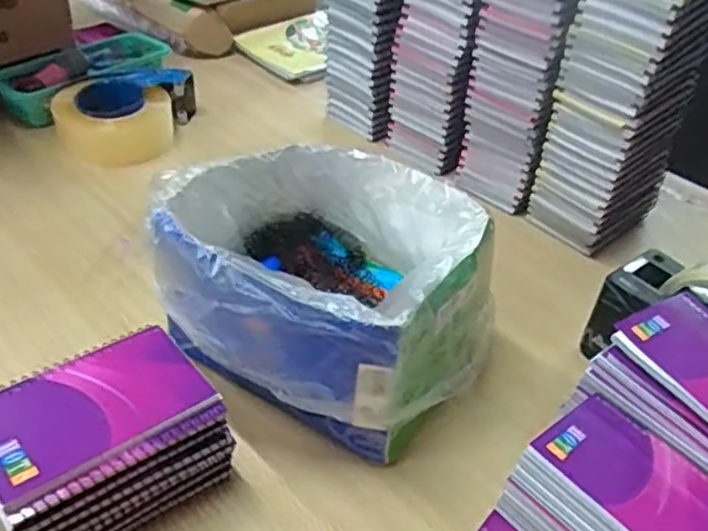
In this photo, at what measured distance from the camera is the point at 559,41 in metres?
0.645

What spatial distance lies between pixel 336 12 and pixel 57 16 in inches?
16.58

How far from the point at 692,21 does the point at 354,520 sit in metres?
0.510

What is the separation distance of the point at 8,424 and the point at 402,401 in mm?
244

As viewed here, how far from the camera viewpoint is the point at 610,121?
642 millimetres

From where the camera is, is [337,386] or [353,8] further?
[353,8]

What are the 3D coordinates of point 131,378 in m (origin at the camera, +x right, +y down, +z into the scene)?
(-0.142, 0.073, 0.439)

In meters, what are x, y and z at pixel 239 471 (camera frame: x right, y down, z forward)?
(-0.081, 0.147, 0.483)

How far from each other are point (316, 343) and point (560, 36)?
0.413 m

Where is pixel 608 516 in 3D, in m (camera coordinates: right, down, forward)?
(0.154, 0.151, 0.397)

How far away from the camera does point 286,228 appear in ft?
2.097

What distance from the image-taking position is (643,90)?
0.602 metres

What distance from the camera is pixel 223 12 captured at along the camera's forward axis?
1066 millimetres

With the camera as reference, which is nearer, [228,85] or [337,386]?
[337,386]

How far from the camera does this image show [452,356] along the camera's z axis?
501mm

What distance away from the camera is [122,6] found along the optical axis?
3.874ft

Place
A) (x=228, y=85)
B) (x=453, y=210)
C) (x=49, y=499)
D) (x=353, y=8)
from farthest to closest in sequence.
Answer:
(x=228, y=85) → (x=353, y=8) → (x=453, y=210) → (x=49, y=499)

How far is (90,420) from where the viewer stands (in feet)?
1.364

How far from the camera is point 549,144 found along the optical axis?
27.93 inches

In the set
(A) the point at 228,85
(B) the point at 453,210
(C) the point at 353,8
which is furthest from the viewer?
(A) the point at 228,85

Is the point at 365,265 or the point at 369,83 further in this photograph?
the point at 369,83

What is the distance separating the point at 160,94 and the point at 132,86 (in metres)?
0.037

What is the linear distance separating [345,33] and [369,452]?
56.3 cm
